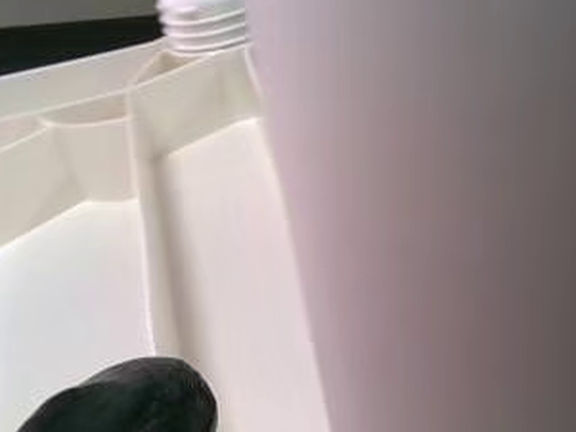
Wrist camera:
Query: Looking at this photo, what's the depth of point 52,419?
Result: 0.075m.
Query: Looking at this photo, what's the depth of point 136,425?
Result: 0.078m.
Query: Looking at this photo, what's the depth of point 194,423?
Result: 0.086m.
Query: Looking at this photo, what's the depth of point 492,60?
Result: 0.044m.
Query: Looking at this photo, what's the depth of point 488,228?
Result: 0.047m.
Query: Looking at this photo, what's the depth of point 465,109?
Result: 0.045m.
